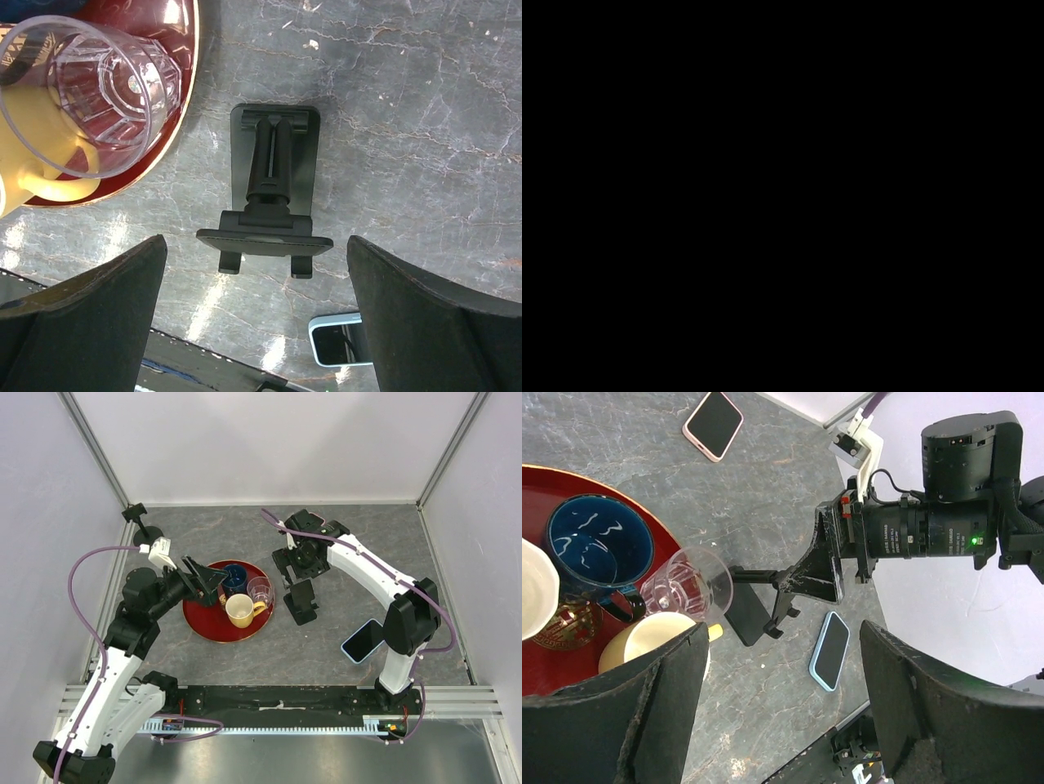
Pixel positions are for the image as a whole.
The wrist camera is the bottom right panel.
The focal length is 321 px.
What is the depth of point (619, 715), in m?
0.069
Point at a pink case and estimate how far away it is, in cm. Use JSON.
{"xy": [714, 423], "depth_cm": 55.1}
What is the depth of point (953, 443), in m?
0.239
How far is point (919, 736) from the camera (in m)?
0.084
